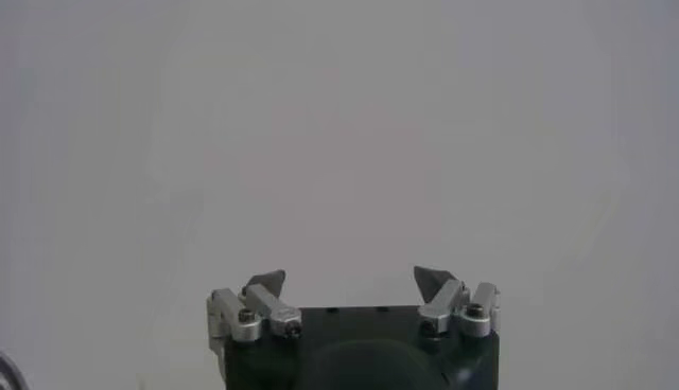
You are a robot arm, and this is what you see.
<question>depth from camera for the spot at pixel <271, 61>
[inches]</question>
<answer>Looks like 14.8 inches.</answer>
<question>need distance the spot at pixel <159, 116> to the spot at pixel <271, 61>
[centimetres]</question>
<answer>Somewhere around 13.3 centimetres.</answer>
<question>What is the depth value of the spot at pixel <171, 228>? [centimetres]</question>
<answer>Somewhere near 38.0 centimetres.</answer>
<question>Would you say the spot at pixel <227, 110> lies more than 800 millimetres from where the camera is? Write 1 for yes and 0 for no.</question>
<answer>0</answer>
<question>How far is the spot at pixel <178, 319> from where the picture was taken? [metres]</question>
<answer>About 0.381 metres from the camera.</answer>
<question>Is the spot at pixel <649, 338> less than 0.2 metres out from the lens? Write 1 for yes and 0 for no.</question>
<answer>0</answer>
